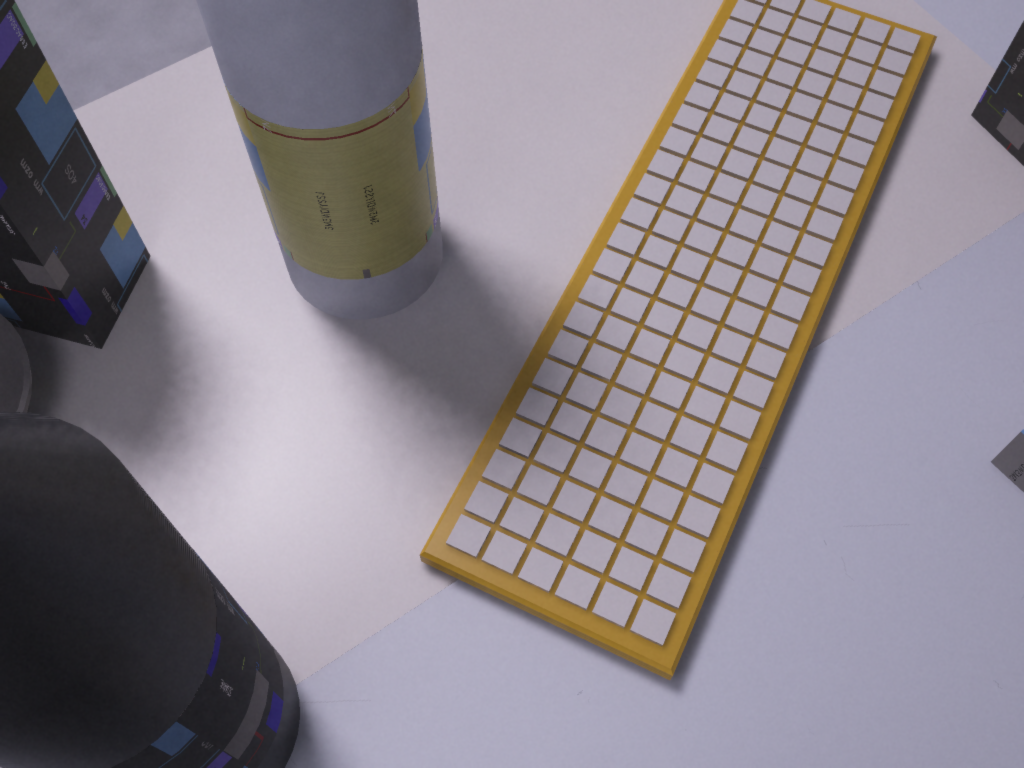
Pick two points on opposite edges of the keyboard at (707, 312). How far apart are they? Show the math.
True span ≈ 12.8 cm
Opposite edges: (585, 254), (803, 358)
Apparent span = sqrt((803 - 585)^2 + (358 - 254)^2) = 242 px
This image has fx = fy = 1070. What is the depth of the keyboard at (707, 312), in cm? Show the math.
Distance = focal length * true span / apparent span = 1070 * 12.8 / 242 = 56.6 cm
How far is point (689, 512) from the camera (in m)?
0.516
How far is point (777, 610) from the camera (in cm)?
51.2
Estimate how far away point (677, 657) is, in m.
0.488
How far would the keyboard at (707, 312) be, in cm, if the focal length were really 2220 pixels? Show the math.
Distance = focal length * true span / apparent span = 2220 * 12.8 / 242 = 117.4 cm
